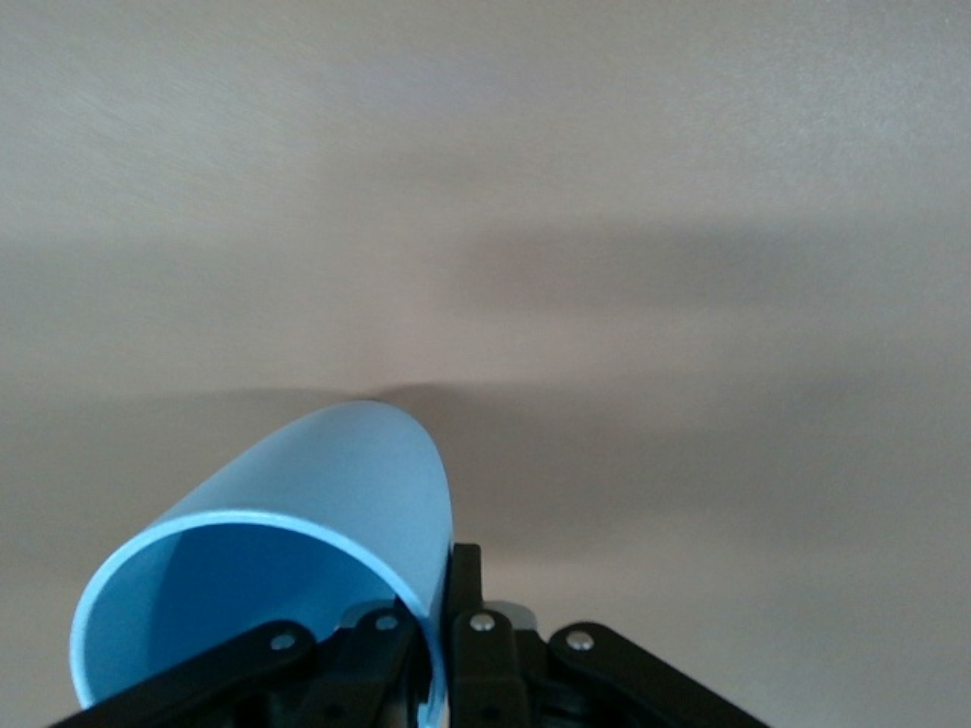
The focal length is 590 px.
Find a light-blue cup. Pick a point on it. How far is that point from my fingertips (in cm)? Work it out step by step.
Where the fingertips would meet: pixel (450, 580), depth ≈ 16.4 cm
Light-blue cup: pixel (325, 522), depth ≈ 11.7 cm
Ahead = object depth - fingertip depth = 11.7 - 16.4 = -4.7 cm
Right of the fingertips ≈ -2.2 cm
Down from the fingertips ≈ -2.8 cm
Distance = √(ahead² + right² + down²) = √((-4.7)² + (-2.2)² + (-2.8)²) = 5.9 cm
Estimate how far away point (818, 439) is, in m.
0.24
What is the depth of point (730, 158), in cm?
20.9
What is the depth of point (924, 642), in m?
0.28
